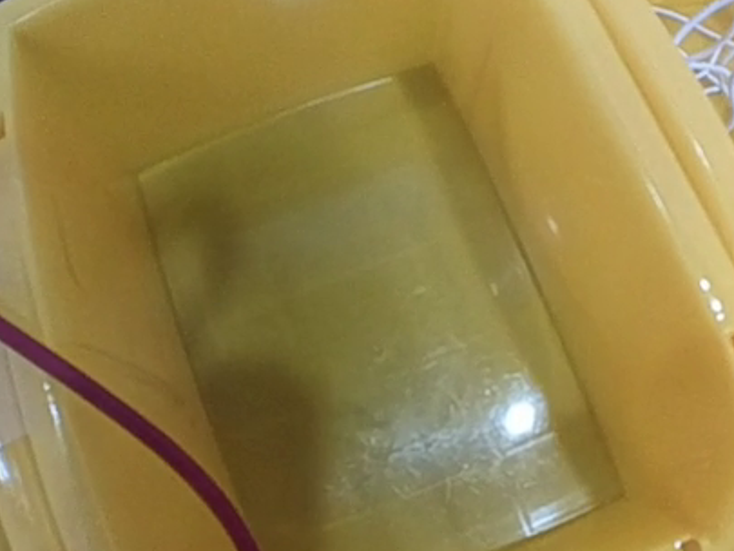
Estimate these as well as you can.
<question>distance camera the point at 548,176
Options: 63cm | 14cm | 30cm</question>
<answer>14cm</answer>
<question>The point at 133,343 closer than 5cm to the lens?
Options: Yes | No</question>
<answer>No</answer>
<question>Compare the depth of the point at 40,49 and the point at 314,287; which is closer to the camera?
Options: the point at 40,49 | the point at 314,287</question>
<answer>the point at 40,49</answer>
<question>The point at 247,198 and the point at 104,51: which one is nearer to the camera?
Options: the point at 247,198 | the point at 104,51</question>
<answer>the point at 104,51</answer>
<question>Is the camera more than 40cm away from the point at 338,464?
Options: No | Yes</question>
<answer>No</answer>
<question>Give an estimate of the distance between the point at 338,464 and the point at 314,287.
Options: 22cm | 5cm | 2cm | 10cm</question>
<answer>5cm</answer>
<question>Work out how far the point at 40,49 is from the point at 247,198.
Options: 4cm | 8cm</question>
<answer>8cm</answer>
